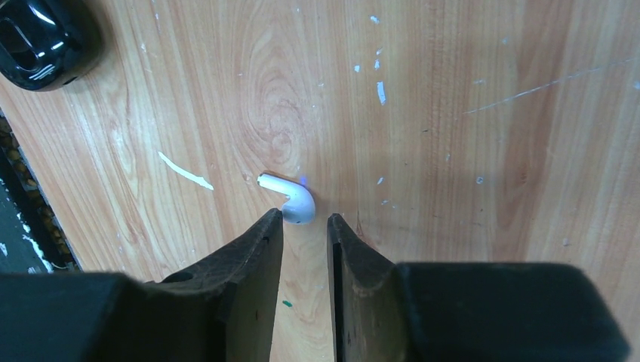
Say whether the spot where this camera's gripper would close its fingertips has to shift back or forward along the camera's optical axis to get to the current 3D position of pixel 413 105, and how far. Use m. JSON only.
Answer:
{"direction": "back", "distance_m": 0.023}

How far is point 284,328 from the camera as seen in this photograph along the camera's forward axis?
0.202m

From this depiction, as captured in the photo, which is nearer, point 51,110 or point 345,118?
point 345,118

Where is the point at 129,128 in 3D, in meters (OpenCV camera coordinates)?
(-0.096, -0.026, 0.166)

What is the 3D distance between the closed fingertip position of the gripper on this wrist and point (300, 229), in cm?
1.9

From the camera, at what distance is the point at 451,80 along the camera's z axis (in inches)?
4.69

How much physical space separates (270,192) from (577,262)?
0.139 m

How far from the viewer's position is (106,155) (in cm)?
17.7

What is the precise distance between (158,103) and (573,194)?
184 mm

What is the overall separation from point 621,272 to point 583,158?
0.056 meters

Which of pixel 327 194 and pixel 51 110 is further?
pixel 51 110

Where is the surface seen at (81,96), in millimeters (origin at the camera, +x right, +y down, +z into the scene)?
(-121, -43, 164)

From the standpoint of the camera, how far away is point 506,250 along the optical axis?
14.2 centimetres

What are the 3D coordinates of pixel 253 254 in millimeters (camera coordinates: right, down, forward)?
(-18, 22, 95)

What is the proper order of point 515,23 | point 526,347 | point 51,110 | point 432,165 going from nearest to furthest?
point 526,347, point 515,23, point 432,165, point 51,110

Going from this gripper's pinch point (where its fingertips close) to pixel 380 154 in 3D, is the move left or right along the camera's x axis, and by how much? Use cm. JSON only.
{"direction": "right", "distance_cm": 3.3}

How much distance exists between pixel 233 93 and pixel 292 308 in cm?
12.7

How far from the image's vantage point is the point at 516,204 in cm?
13.3

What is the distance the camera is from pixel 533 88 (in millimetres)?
114

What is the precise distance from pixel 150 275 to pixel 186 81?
5.39 inches

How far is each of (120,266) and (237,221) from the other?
0.106 metres

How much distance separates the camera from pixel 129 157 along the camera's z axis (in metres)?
0.173

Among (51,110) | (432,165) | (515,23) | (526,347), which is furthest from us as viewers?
(51,110)

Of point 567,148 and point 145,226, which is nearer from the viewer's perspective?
point 567,148

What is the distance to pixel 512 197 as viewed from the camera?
132 mm

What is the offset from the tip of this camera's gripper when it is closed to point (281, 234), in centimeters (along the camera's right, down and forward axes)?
(-1.1, 0.8, 0.3)

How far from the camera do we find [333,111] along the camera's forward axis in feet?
0.444
